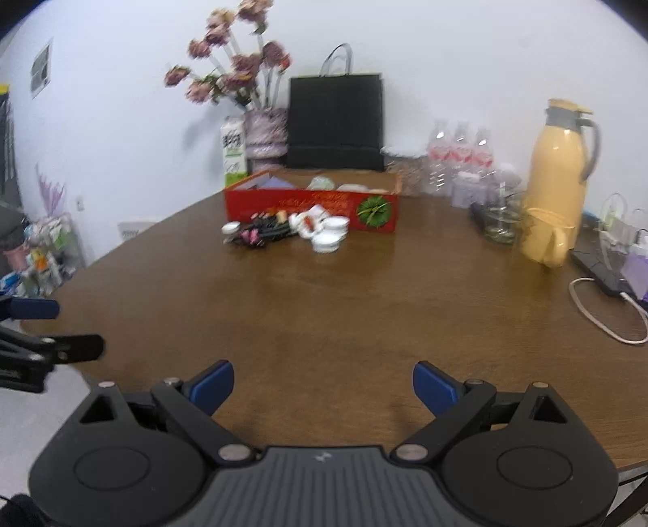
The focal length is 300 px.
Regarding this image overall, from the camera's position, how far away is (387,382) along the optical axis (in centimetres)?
23.7

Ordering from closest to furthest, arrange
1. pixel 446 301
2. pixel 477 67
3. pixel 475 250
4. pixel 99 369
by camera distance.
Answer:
pixel 99 369 → pixel 446 301 → pixel 475 250 → pixel 477 67

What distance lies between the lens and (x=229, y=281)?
1.243ft

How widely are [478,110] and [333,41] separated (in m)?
0.452

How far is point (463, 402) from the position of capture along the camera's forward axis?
0.076m

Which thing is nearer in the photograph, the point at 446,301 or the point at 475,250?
the point at 446,301

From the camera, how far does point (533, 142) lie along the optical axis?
0.626 metres

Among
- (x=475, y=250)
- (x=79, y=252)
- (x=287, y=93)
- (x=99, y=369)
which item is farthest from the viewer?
(x=79, y=252)

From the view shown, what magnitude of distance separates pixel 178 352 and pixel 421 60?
2.871ft

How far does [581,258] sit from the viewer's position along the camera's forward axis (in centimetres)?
42.2

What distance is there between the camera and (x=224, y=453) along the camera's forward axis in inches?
2.18

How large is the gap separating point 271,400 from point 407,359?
0.402ft

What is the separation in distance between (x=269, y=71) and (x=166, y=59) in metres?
0.562

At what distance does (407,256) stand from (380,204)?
4.47 inches

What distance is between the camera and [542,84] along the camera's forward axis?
52.2cm

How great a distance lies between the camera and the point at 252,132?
743 mm

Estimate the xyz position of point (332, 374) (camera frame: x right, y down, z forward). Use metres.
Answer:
(0.006, 0.068, 0.246)

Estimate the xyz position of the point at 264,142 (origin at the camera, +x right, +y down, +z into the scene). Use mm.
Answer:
(-169, -414, 752)

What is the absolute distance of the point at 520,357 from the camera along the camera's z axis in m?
0.249

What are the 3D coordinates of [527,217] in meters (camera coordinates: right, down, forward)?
(0.352, -0.131, 0.430)

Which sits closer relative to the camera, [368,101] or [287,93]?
[368,101]

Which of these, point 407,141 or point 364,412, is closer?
point 364,412

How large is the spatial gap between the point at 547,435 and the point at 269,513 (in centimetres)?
6.4
